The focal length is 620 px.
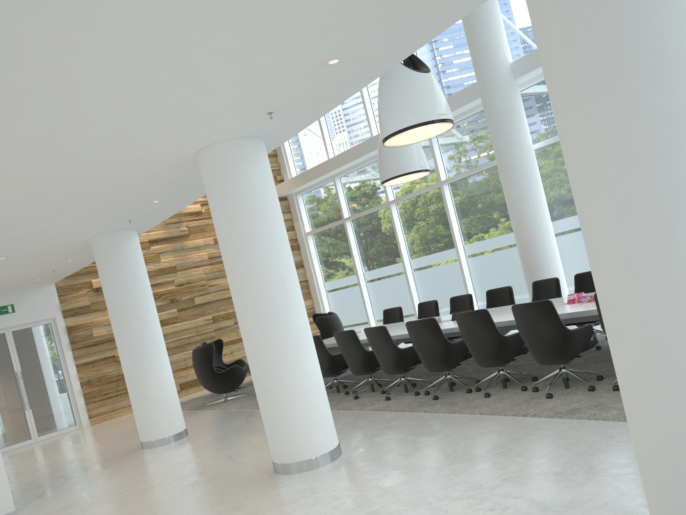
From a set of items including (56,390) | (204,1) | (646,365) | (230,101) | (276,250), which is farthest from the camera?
(56,390)

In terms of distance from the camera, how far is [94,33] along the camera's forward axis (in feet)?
10.5

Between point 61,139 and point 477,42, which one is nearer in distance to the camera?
point 61,139

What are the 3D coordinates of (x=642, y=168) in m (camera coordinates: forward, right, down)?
(2.48, 1.19, -0.35)

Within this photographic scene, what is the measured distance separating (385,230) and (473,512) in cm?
1098

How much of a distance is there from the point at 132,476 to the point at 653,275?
20.9 feet

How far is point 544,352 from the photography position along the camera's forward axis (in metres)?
6.04

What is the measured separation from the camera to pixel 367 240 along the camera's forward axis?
1497cm

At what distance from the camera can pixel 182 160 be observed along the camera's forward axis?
5962mm

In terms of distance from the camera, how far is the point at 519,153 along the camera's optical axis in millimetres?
10591

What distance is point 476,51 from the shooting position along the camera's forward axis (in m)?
10.8

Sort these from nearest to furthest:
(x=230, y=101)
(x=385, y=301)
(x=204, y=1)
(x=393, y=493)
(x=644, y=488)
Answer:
(x=644, y=488)
(x=204, y=1)
(x=393, y=493)
(x=230, y=101)
(x=385, y=301)

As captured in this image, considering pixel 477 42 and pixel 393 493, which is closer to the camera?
pixel 393 493

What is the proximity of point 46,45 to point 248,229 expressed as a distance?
2.63 meters

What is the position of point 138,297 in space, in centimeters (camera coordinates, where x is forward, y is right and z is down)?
(868, -289, 57)

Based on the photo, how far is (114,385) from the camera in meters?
13.2

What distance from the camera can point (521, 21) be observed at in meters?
11.1

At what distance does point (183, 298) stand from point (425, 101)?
9142mm

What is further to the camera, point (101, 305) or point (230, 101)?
point (101, 305)

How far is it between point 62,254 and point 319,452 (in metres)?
6.10

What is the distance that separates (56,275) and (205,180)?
24.4 ft

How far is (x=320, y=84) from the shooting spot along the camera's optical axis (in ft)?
15.8

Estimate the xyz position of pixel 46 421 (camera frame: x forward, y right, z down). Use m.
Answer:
(12.43, -6.09, 3.36)
